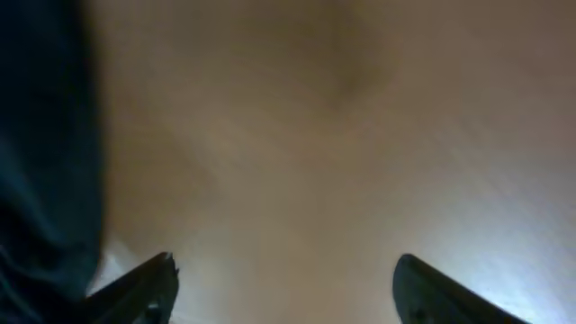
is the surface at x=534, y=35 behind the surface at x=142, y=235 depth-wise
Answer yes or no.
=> No.
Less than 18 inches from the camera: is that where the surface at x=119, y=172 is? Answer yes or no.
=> Yes.
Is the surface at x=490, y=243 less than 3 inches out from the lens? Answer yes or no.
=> No.
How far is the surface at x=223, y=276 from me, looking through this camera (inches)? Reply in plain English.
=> Roughly 8.6 inches.
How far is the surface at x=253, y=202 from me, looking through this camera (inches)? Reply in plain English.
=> The camera is 7.8 inches from the surface at x=253, y=202.
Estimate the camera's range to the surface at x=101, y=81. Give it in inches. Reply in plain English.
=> Depth: 8.8 inches.
